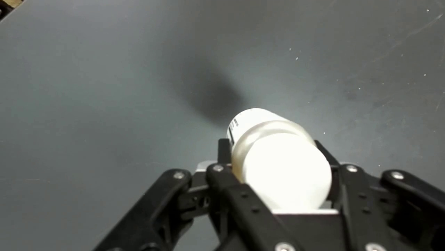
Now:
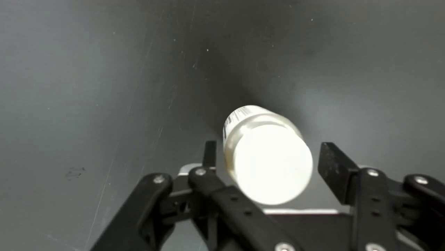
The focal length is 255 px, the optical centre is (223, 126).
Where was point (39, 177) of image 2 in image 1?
out of view
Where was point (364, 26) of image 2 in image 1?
out of view
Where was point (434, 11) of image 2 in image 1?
out of view
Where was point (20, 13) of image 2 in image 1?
hidden
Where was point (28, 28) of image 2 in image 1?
hidden
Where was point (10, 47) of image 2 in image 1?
hidden
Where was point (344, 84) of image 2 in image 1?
out of view
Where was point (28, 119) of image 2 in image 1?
hidden
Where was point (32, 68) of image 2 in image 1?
hidden
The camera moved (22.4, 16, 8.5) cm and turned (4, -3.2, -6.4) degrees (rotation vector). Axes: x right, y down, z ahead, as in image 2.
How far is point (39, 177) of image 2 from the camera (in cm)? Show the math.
Same point in image 1: out of view, so can't triangulate
Depth ≈ 24.1 cm
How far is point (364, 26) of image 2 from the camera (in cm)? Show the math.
Same point in image 1: out of view, so can't triangulate
Depth ≈ 22.3 cm
